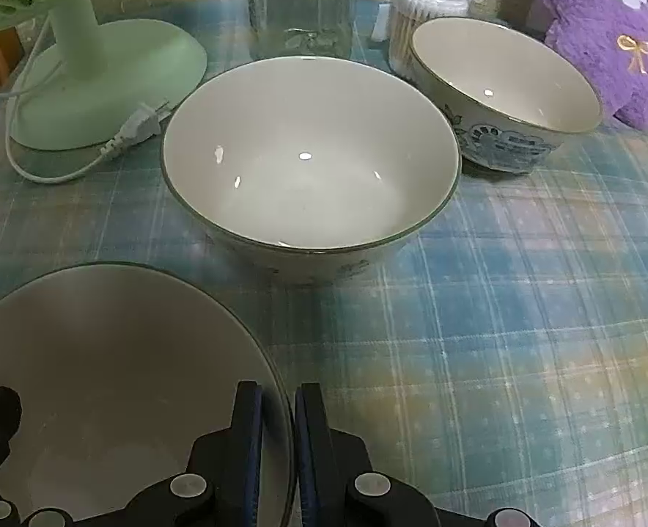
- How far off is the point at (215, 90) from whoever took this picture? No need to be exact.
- About 20 cm.
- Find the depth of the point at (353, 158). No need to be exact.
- About 23 cm.
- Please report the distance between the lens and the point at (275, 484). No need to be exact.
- About 10 cm.
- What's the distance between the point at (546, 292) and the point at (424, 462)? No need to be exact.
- About 12 cm.
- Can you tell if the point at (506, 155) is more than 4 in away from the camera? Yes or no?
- Yes.
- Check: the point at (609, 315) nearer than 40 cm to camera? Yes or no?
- Yes.
